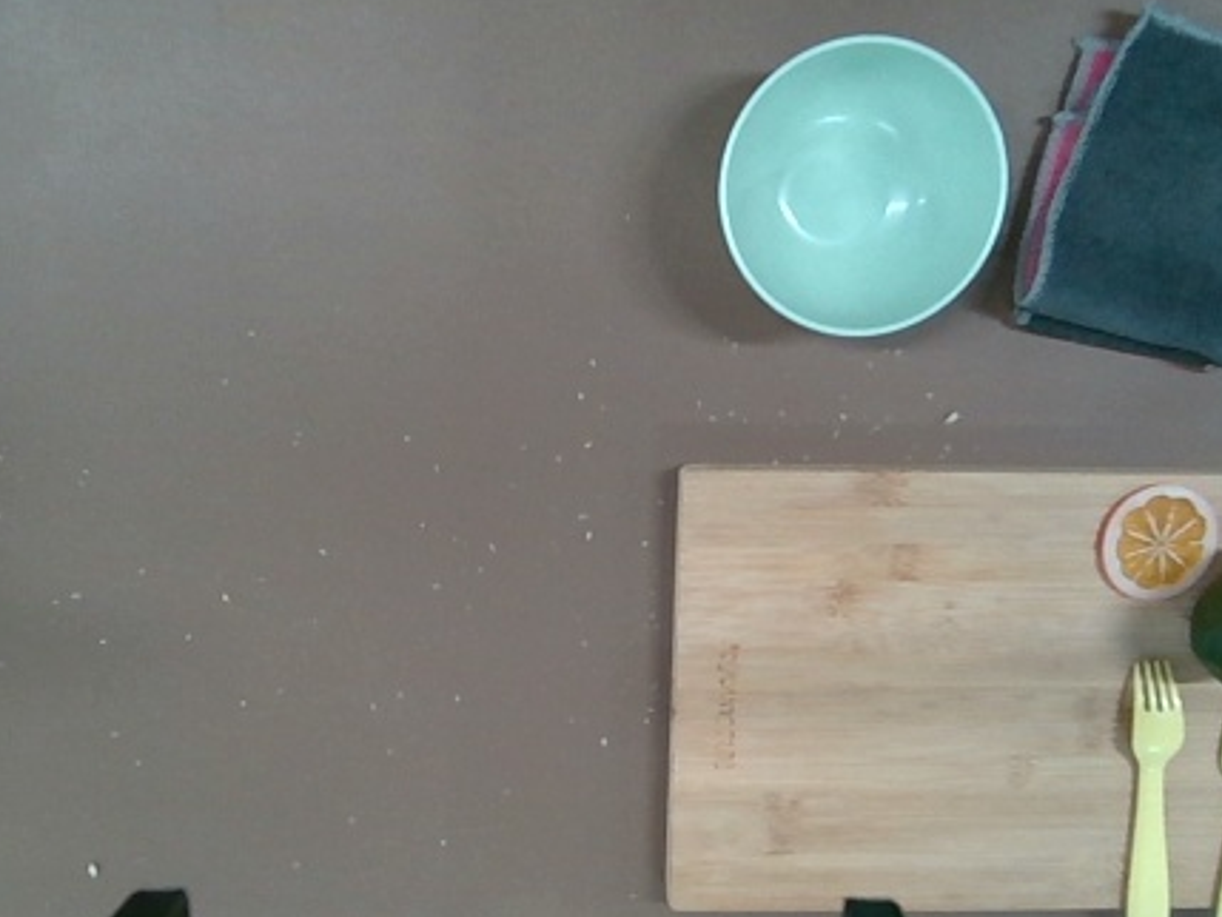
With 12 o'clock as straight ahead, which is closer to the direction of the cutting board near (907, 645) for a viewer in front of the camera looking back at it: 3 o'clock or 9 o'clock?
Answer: 9 o'clock
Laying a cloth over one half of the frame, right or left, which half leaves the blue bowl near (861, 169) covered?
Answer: right
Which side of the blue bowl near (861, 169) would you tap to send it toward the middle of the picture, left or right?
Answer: right
